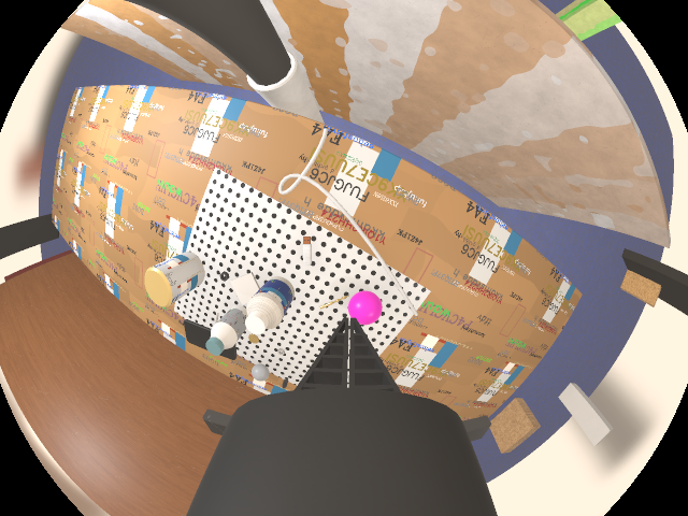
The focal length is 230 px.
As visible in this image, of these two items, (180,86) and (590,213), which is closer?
(590,213)

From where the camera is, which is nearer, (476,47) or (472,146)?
(476,47)

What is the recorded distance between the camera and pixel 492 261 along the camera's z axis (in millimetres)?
367

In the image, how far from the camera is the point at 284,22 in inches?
11.01

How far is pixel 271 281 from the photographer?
0.368 metres

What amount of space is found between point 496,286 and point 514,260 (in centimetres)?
6.5

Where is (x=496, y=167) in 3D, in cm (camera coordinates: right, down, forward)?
(48.7, -29.1, 57.7)

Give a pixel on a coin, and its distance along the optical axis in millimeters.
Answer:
[254, 339], 429 millimeters

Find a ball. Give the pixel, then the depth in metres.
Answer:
(364, 307), 0.340 metres

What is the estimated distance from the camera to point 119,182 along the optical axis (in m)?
0.346

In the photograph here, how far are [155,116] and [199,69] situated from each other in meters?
0.667

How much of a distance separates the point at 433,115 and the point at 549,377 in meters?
2.409

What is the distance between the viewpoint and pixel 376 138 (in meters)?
0.905

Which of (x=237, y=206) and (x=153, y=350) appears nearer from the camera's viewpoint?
(x=237, y=206)

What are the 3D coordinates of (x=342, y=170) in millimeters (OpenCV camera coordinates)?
(-3, -137, 338)

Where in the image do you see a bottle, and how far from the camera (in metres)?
[269,304], 0.307 metres

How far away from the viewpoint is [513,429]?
1152 mm

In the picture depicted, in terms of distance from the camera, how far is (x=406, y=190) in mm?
342

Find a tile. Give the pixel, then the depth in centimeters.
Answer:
(245, 287), 39.3 centimeters

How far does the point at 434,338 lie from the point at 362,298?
194mm

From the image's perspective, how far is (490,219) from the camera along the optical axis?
34.6cm

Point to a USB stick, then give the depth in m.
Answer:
(306,251), 0.365 m
